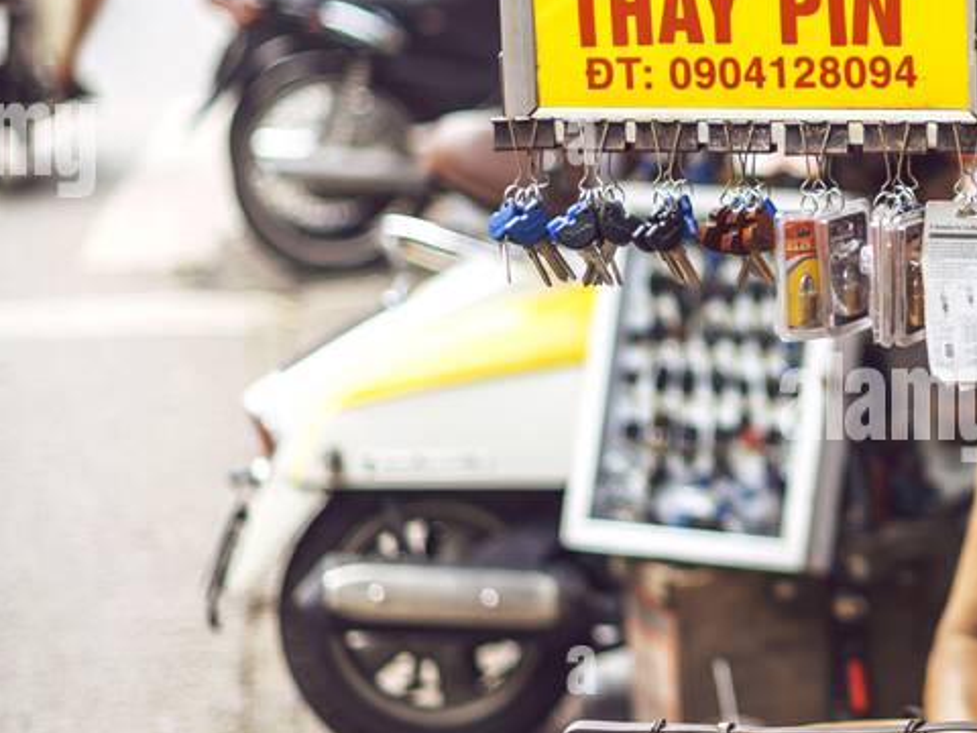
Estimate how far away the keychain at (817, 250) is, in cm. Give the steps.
Endpoints: (820, 181), (820, 337)
Real size: about 18.4 cm
Apparent size = 337 - 181 = 156 px
Focal length: about 2920 px
Depth = focal length * real size / apparent size = 2920 * 18.4 / 156 = 344.4 cm
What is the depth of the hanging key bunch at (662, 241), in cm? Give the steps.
Endpoints: (680, 179), (680, 285)
Real size: about 12.5 cm
Apparent size = 285 - 179 = 106 px
Depth = focal length * real size / apparent size = 2920 * 12.5 / 106 = 344.3 cm
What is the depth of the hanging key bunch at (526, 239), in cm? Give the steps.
Endpoints: (516, 183), (550, 287)
Real size: about 12.9 cm
Apparent size = sqrt((550 - 516)^2 + (287 - 183)^2) = 109 px
Depth = focal length * real size / apparent size = 2920 * 12.9 / 109 = 345.6 cm
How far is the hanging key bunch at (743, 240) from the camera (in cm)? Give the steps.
Endpoints: (745, 186), (746, 276)
Real size: about 10.6 cm
Apparent size = sqrt((746 - 745)^2 + (276 - 186)^2) = 90 px
Depth = focal length * real size / apparent size = 2920 * 10.6 / 90 = 343.9 cm
